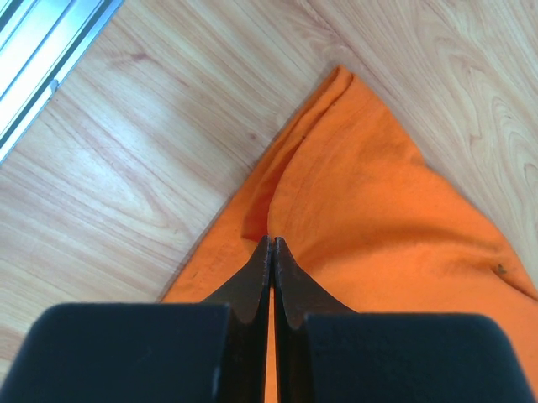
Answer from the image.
Tool tip moves 9 cm along its heading. Still short of the orange cloth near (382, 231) afterwards? (yes/no)
Answer: no
Is the orange cloth right of the gripper or left of it?
Answer: Going by the photo, right.
